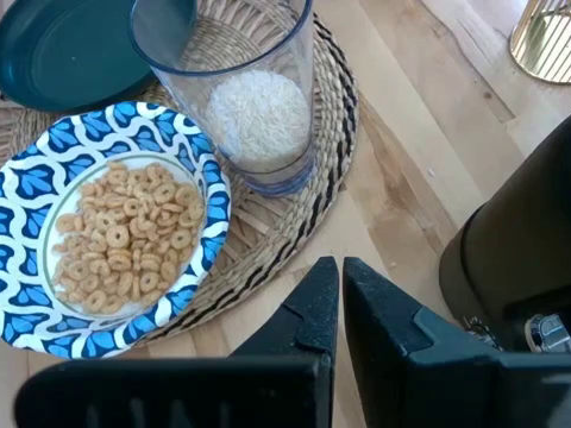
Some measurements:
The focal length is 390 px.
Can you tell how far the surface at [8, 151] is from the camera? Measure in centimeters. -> About 36.3 centimeters.
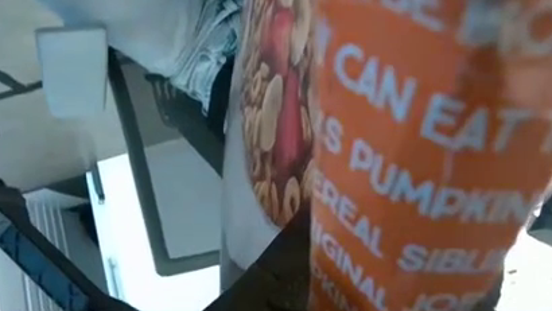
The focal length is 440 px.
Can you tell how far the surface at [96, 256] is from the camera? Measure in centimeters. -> About 273.0 centimeters.
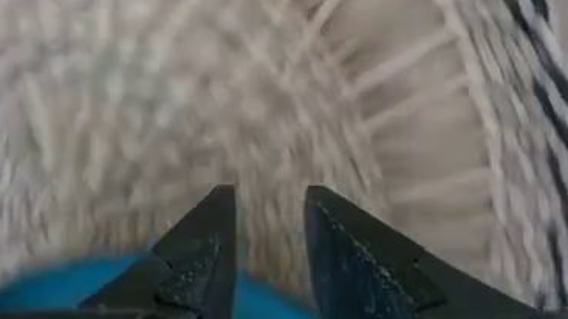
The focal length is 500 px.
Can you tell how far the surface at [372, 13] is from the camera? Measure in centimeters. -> About 16.6 centimeters.
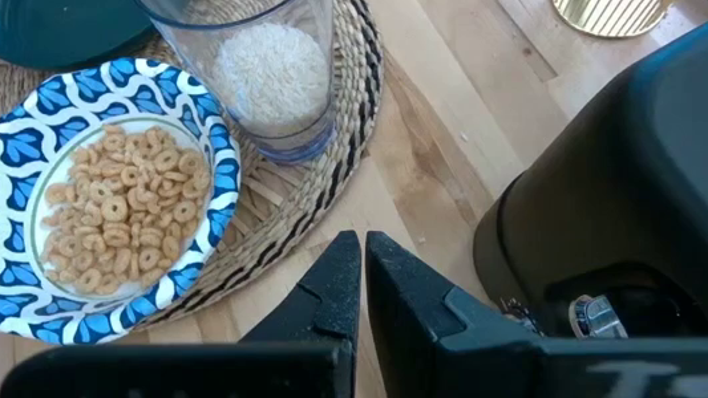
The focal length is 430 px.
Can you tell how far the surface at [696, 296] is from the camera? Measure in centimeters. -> About 10.9 centimeters.
